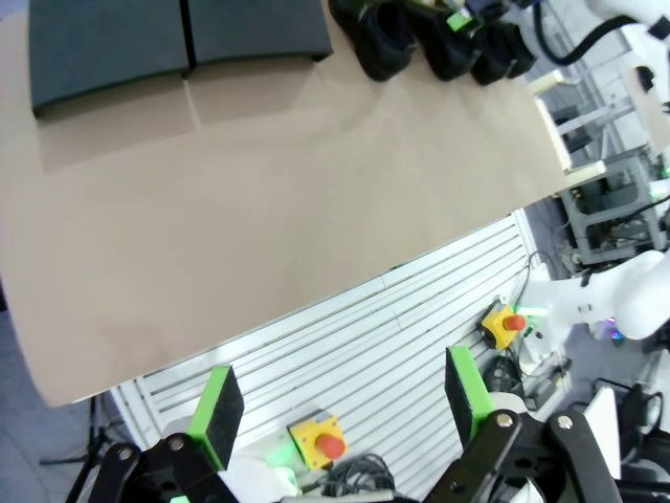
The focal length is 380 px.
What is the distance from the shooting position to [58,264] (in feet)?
1.227

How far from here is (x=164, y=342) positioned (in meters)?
0.423

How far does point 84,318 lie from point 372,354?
0.503 meters

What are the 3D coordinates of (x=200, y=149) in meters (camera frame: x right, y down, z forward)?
(-0.184, -0.145, 0.477)

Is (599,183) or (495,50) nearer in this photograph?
(495,50)

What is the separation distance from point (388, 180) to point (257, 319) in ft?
1.005

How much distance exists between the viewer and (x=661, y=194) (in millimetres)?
1678

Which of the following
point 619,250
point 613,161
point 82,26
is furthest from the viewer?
point 619,250

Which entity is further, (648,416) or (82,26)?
(648,416)

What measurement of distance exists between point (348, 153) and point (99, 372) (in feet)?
1.542

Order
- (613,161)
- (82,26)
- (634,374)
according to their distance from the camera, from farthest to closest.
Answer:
1. (634,374)
2. (613,161)
3. (82,26)

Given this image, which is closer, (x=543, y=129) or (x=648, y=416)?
(x=543, y=129)

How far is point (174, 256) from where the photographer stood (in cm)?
44.5

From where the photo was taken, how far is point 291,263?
51.4cm

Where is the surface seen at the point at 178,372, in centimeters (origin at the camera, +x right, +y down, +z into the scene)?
(-24.9, 18.1, 54.5)

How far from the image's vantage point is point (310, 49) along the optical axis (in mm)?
505

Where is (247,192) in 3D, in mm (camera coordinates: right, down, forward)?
(-121, -87, 500)

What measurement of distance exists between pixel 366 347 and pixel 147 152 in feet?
1.654

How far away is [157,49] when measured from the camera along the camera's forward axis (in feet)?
1.292

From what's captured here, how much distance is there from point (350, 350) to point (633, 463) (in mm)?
2560

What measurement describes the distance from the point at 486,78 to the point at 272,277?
0.655m

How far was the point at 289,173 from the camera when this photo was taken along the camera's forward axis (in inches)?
20.94

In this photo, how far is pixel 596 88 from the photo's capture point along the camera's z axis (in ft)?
9.314
